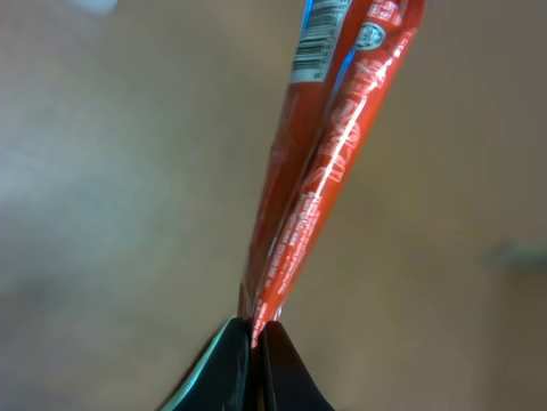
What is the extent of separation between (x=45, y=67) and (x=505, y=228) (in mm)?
687

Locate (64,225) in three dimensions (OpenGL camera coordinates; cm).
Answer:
(-16.1, -1.5, -27.7)

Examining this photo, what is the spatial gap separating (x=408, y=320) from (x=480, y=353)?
0.719ft

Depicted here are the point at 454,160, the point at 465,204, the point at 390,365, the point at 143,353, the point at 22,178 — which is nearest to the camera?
the point at 22,178

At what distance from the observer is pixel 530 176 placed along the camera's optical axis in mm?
520

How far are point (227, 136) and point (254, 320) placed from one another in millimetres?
307

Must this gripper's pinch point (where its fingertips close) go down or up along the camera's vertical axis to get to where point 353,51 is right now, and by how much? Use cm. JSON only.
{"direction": "up", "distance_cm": 7.0}

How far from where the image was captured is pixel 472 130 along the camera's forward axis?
1.609 feet

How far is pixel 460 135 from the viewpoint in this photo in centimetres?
50.3

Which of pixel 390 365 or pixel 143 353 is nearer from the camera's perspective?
pixel 143 353

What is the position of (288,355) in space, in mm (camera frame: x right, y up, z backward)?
(3, -29, -72)

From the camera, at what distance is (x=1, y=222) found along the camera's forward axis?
25.3 centimetres

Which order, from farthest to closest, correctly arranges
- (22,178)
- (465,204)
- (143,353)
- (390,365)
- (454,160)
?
(465,204), (454,160), (390,365), (143,353), (22,178)

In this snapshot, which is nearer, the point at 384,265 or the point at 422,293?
the point at 384,265

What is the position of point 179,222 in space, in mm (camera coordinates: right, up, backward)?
(-86, -15, -334)

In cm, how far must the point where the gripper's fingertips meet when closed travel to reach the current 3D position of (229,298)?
27.2

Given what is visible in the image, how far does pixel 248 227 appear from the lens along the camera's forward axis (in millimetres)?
378

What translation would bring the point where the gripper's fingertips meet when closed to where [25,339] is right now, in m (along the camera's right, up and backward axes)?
(-0.173, -0.061, -0.161)

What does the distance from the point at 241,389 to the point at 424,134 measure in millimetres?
524

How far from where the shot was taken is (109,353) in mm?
289

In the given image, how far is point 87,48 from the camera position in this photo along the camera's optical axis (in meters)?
0.299

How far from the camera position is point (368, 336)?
474 millimetres

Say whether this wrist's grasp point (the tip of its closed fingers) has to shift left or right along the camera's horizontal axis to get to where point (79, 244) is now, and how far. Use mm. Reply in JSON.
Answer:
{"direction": "left", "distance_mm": 148}

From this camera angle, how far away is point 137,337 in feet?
0.990

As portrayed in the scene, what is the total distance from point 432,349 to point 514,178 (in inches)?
10.83

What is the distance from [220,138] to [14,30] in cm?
18.6

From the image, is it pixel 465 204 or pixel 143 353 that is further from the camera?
pixel 465 204
